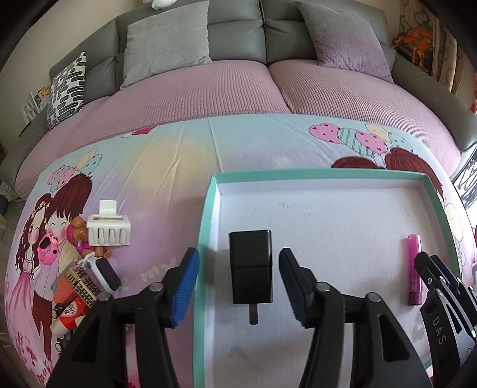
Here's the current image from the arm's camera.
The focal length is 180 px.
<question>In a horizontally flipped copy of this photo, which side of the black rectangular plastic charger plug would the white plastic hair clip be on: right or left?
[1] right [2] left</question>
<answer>1</answer>
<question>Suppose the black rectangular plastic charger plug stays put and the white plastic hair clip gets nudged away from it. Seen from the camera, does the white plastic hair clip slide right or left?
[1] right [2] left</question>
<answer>2</answer>
